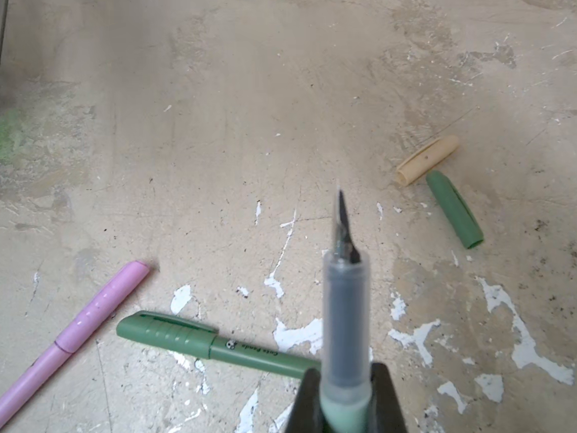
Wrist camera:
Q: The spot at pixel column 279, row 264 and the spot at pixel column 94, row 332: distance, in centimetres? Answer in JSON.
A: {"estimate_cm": 11.7}
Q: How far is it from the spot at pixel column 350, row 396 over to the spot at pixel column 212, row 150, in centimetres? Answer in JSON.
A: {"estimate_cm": 23.7}
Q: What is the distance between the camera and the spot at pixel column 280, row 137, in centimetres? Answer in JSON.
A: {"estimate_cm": 28.2}
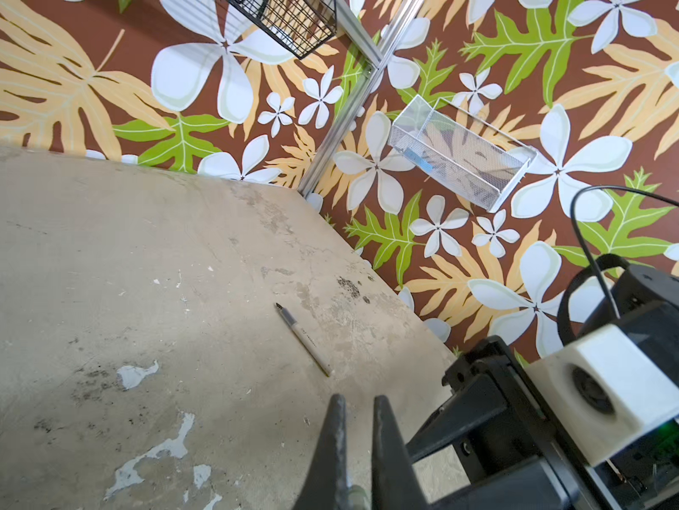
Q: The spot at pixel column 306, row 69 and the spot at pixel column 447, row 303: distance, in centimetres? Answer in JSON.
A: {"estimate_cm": 60.8}
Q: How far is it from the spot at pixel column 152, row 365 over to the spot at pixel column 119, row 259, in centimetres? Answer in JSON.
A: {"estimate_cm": 13.3}
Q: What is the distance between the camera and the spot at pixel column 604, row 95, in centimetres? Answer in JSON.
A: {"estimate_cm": 51.2}
